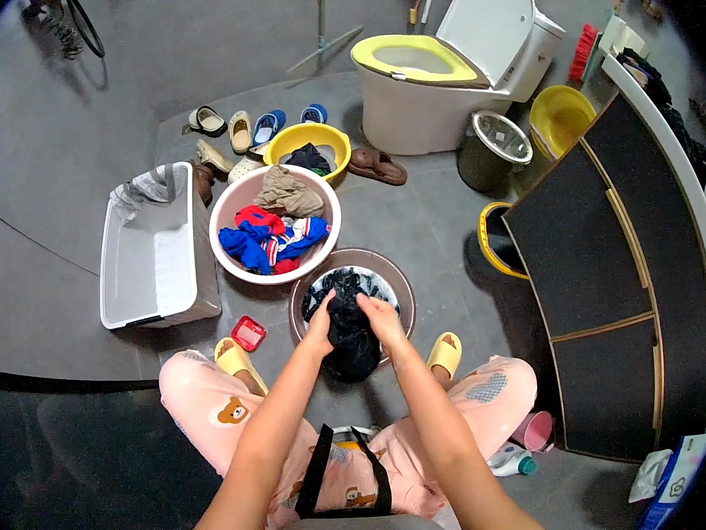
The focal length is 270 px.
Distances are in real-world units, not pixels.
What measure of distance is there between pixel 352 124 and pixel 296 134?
0.978 ft

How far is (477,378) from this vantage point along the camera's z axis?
1.345 feet

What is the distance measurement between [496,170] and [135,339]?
132.5cm

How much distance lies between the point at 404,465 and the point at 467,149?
3.386ft

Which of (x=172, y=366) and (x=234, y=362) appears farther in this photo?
(x=234, y=362)

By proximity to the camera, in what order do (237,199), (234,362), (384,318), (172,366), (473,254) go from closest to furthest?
1. (172,366)
2. (384,318)
3. (234,362)
4. (237,199)
5. (473,254)

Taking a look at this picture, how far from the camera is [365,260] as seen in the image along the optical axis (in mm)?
798

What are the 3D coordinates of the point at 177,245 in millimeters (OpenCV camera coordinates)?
(-667, -77, 878)

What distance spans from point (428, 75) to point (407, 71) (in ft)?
0.229

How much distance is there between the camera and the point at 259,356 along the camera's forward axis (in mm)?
742

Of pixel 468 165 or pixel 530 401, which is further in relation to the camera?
pixel 468 165

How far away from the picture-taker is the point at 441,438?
31.9cm

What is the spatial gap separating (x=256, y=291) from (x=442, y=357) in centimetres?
60.4

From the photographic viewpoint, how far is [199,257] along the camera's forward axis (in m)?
0.774

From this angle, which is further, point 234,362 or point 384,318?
point 234,362

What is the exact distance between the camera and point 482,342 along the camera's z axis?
2.656 ft

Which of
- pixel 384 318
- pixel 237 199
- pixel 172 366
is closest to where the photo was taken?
pixel 172 366

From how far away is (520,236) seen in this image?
0.665 m

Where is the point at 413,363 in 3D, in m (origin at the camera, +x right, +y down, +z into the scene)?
(0.097, 0.155, 0.404)

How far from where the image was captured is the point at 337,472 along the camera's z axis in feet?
1.260

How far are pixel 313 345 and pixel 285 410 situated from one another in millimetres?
126

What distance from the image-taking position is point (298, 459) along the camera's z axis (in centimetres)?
39.2

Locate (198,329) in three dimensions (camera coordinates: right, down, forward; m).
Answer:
(-0.470, 0.198, 0.719)
